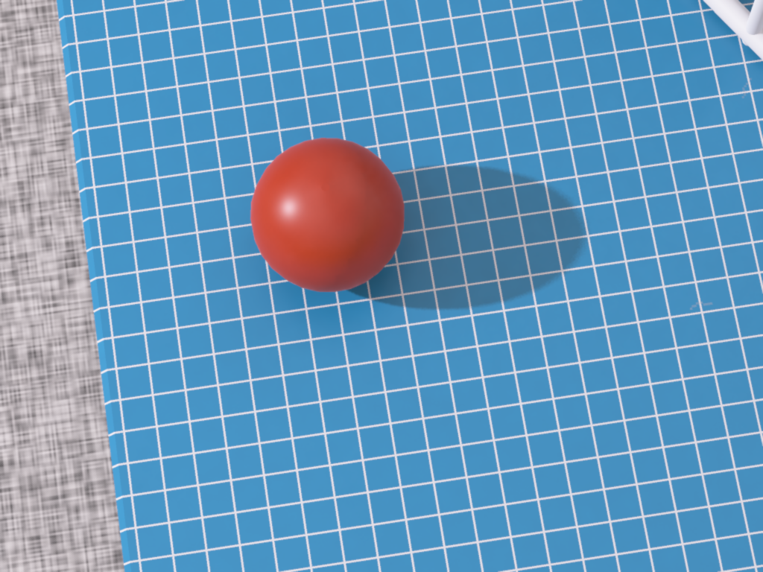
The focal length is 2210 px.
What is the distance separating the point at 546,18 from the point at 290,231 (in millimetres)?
115

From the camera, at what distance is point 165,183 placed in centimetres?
64.2

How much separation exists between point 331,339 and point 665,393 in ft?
0.312

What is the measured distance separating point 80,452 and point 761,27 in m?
0.930

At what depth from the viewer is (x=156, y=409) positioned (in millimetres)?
620

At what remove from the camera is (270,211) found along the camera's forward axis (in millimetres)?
600

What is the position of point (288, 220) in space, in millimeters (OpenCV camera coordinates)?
(-25, -18, 597)

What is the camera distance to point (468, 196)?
2.099 feet

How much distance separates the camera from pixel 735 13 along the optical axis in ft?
2.128

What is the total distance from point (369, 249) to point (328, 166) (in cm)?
2.5

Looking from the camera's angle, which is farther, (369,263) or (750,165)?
(750,165)

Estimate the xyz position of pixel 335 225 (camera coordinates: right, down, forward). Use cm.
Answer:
(-1.2, -1.6, 59.4)

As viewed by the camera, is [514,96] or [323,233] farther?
[514,96]

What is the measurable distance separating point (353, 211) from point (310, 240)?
1.4cm

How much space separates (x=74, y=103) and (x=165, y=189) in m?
0.039

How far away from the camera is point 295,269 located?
0.603m

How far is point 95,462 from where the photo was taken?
1495 millimetres

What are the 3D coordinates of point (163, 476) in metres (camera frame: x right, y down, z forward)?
(-0.060, 0.053, 0.614)

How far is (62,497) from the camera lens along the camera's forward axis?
1.488m

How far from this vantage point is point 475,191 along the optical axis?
640 millimetres

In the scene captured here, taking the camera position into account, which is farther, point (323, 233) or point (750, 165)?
point (750, 165)
